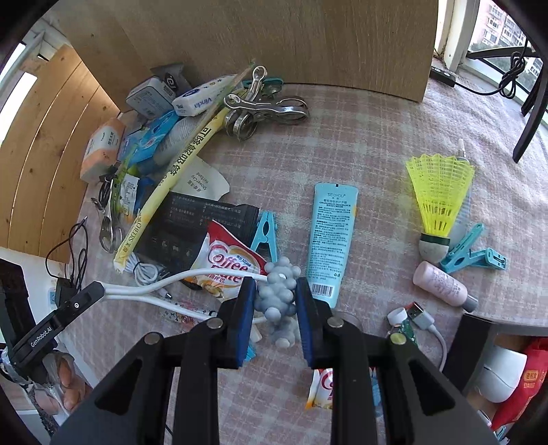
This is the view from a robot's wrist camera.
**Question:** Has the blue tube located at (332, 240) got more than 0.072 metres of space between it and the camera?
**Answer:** Yes

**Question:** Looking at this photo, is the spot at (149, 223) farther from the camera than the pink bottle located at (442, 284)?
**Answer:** Yes

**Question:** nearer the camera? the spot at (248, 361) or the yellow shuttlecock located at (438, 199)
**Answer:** yellow shuttlecock located at (438, 199)

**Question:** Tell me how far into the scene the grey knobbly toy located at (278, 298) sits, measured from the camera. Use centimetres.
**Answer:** 11.2

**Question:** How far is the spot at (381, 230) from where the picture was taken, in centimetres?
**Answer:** 15.7

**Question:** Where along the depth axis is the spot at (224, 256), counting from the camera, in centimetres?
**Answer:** 16.6

